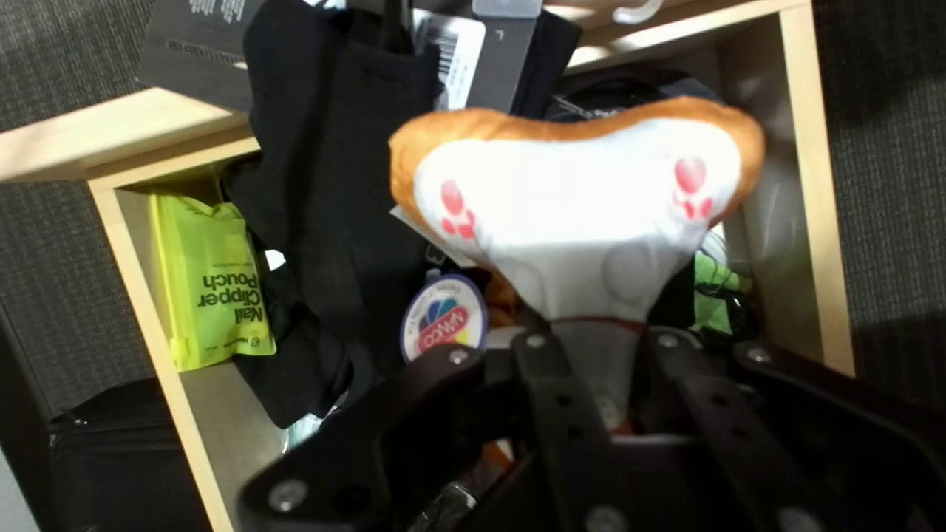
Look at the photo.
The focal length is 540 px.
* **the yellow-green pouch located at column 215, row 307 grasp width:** 0.05 m.
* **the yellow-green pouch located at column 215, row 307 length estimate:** 0.09 m.
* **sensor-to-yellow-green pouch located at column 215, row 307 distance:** 0.29 m.
